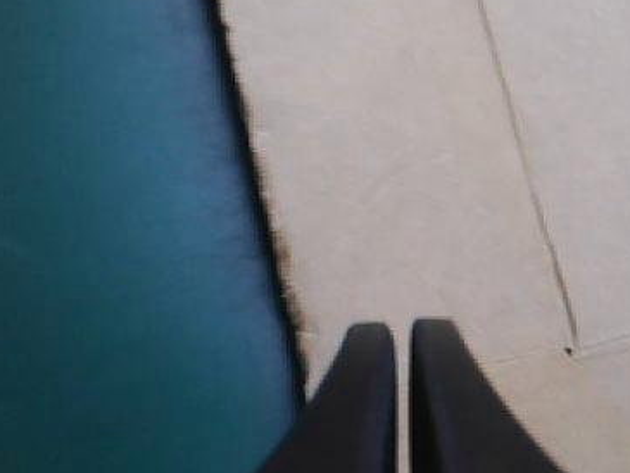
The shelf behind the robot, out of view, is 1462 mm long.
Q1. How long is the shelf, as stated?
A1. 1462 mm long

Q2. Could you work out the distance between the point at (213,190) and the spot seen at (629,47)?
A2. Somewhere around 0.170 m.

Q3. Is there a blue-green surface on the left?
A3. Yes, there is.

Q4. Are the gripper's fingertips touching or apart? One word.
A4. Apart

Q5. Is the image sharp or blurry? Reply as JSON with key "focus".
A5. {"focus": "blurry"}

